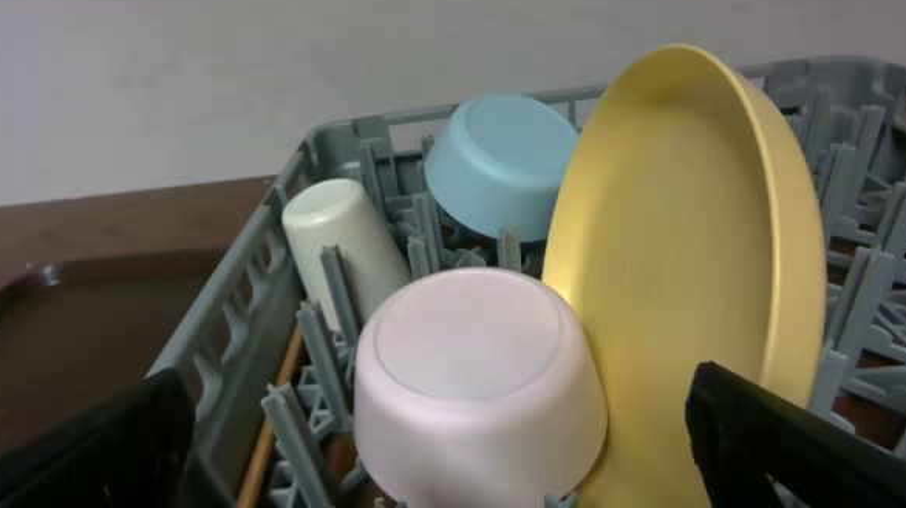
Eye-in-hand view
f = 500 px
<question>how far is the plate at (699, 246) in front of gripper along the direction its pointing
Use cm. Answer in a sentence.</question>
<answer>To be level with the plate at (699, 246), the gripper must still advance 9.5 cm.</answer>
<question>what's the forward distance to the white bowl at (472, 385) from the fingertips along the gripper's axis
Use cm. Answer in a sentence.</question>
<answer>The forward offset of the white bowl at (472, 385) from the gripper's fingertips along the gripper's axis is 7.7 cm.</answer>
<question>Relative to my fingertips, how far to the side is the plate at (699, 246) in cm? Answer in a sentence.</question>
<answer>The left/right displacement of the plate at (699, 246) relative to the tool tip is 10.0 cm right.</answer>
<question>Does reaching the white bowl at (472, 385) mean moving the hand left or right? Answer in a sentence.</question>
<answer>To line up with the white bowl at (472, 385), the gripper must shift right.</answer>
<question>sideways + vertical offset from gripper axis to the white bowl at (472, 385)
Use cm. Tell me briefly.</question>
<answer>Move 1.6 cm right and 6.3 cm down.</answer>
